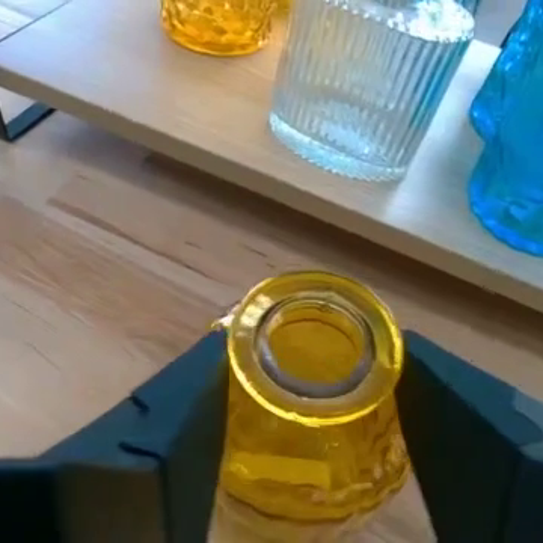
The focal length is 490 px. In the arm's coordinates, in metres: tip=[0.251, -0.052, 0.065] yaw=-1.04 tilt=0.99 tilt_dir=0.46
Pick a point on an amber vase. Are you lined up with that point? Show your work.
Amber vase: at (315, 395)
Going straight down, the gripper lands at: (310, 356)
Offset right in the image ~ -0.002 m
Offset up in the image ~ -0.014 m
Image right, in the arm's axes = (cos(yaw), sin(yaw)) = (cos(-1.04), sin(-1.04)) = (0.506, -0.862)
Image up, in the arm's axes = (-sin(yaw), cos(yaw)) = (0.862, 0.506)
Move = offset right * image right + offset up * image up = -0.002 * (0.506, -0.862) + (-0.014) * (0.862, 0.506) = (-0.013, -0.005) m
Target = tip + move = (0.251, -0.052) + (-0.013, -0.005) = (0.238, -0.057) m
Distance to move = sqrt((-0.013)**2 + (-0.005)**2) = 0.014 m
Lined up (within 0.02 m)? 0.014 < 0.02, so yes
